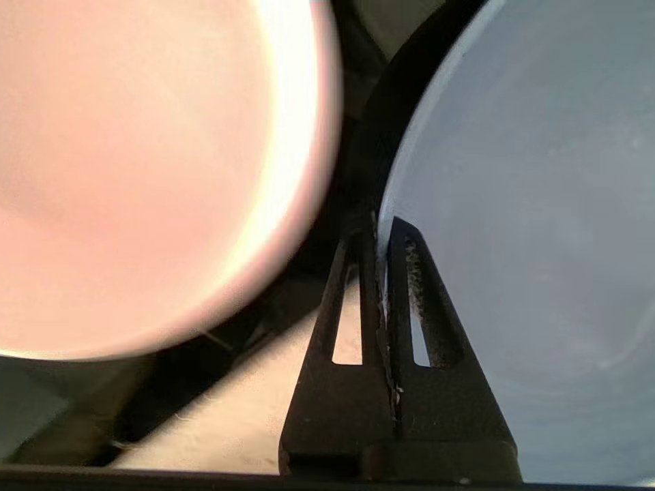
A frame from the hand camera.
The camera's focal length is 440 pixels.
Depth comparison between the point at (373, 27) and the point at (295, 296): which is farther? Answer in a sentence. Comparing how far the point at (373, 27) and the point at (295, 296) are from the camera, the farther is the point at (295, 296).
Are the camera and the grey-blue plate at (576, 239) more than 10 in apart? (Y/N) N
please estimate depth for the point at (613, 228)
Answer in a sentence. The z-distance from the camera to the point at (613, 228) is 6.9 in.
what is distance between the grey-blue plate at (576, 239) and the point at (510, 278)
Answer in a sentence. Measured in 3D, the distance from the grey-blue plate at (576, 239) to the point at (510, 278) is 1.2 in.
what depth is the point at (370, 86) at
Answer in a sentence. The z-distance from the camera to the point at (370, 86) is 6.2 in.
